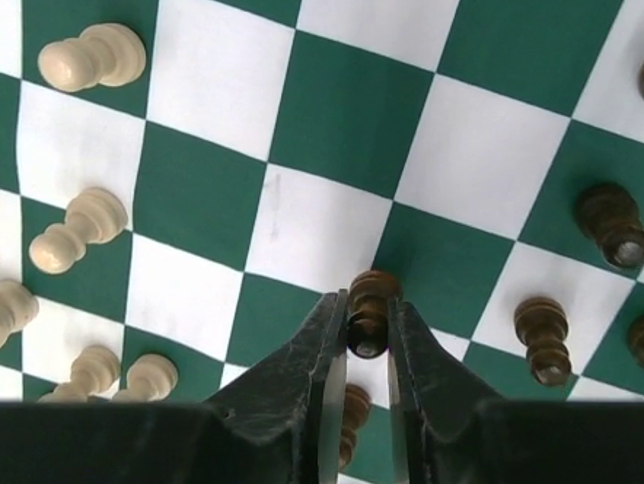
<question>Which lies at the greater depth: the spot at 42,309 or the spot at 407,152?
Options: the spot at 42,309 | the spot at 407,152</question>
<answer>the spot at 42,309</answer>
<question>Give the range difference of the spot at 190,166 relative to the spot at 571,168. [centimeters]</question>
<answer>2.3 cm</answer>
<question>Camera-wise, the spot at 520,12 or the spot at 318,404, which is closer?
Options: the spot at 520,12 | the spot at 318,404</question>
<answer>the spot at 318,404</answer>
